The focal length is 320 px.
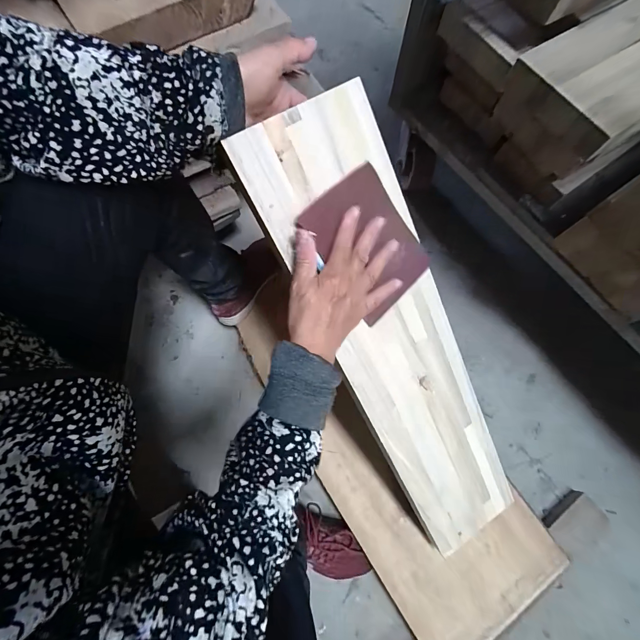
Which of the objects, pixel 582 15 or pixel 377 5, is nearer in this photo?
pixel 582 15

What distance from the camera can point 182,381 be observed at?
674 millimetres

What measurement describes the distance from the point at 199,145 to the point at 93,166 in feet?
0.280

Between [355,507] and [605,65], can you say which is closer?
[605,65]

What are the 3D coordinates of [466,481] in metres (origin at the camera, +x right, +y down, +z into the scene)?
(0.218, 0.239, 0.473)

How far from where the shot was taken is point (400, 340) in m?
0.384

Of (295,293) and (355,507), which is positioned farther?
(355,507)

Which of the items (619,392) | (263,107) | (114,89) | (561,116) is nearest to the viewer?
(114,89)

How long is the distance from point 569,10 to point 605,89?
132 mm

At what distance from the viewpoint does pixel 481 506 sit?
0.496 meters

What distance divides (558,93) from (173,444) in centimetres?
79.9

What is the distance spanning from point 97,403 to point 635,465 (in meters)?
0.887

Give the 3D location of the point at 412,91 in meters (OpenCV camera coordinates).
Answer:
(0.191, -0.473, 0.659)

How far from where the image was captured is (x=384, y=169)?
32.9cm

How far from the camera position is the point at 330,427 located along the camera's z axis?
584 millimetres

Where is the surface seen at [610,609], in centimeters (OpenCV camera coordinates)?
(51.6, 51.5, 56.7)

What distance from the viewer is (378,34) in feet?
3.454

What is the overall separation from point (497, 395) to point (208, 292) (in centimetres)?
61.8

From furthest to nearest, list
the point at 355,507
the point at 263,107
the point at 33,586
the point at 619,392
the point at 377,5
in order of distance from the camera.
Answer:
the point at 377,5 > the point at 619,392 > the point at 355,507 > the point at 263,107 > the point at 33,586

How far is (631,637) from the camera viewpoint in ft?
1.804

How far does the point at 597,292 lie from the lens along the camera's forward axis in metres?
0.523

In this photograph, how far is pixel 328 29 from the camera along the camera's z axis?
1.131 meters

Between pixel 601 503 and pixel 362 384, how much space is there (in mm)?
603
